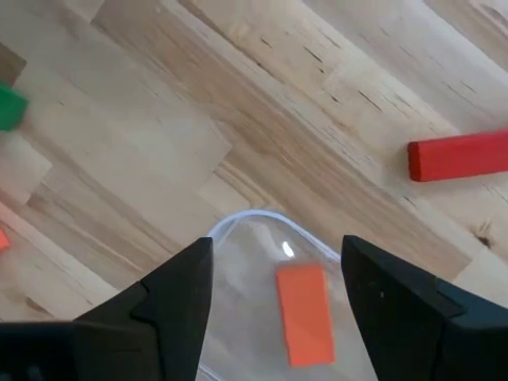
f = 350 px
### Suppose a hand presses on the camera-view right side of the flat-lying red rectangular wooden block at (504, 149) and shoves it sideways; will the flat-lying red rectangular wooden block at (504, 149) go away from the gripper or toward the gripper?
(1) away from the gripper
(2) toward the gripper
(2) toward the gripper

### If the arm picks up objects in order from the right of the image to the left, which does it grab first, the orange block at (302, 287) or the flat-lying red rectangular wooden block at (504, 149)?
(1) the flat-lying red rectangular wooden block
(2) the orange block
(1) the flat-lying red rectangular wooden block

